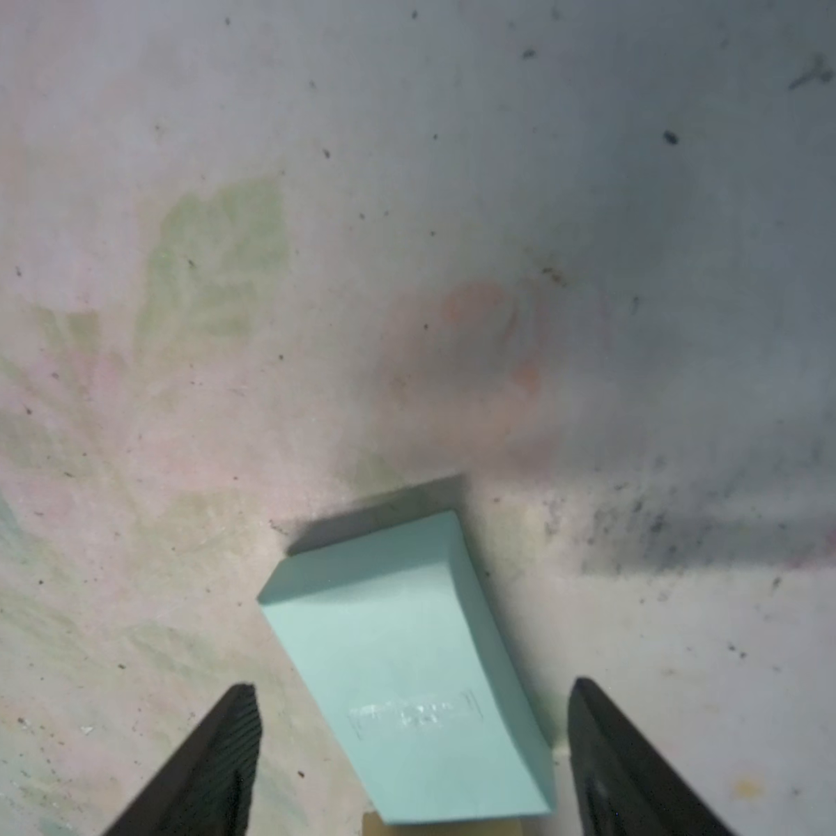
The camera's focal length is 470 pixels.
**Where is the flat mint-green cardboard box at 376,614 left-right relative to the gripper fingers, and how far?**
0.6 cm left

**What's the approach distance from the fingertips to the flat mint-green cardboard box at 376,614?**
around 1.7 cm

